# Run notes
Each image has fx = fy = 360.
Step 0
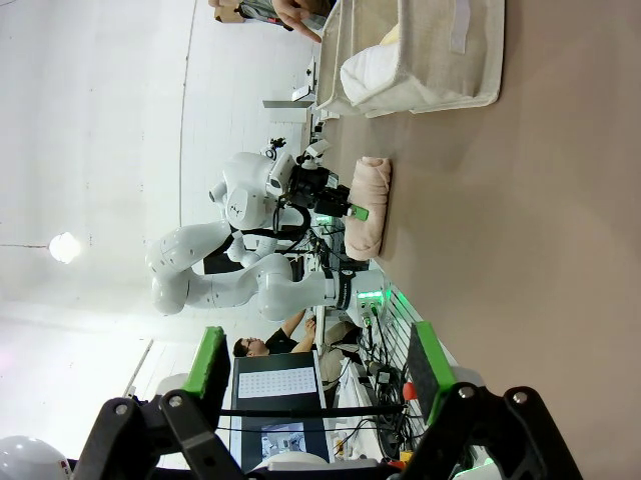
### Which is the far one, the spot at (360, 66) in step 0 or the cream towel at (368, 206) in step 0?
cream towel at (368, 206) in step 0

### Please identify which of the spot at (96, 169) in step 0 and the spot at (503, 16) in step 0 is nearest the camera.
spot at (503, 16) in step 0

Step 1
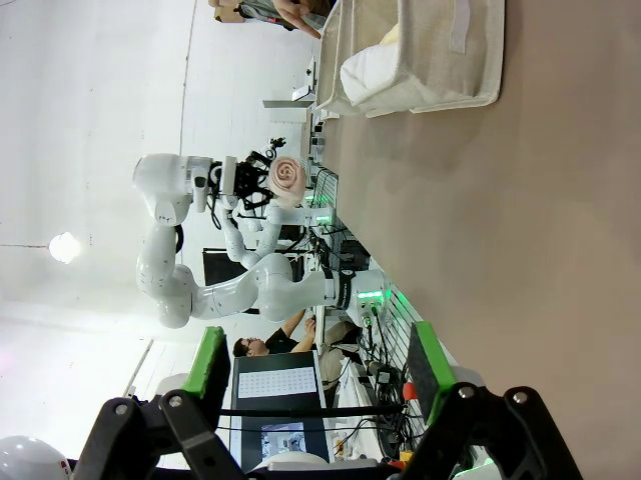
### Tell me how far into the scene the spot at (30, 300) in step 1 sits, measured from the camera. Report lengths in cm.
413.9

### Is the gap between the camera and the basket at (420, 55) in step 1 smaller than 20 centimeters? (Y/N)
N

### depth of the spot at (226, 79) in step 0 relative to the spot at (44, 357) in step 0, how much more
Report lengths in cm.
151.9

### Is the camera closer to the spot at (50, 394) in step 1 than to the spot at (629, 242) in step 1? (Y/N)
N

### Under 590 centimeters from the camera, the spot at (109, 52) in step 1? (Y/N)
Y

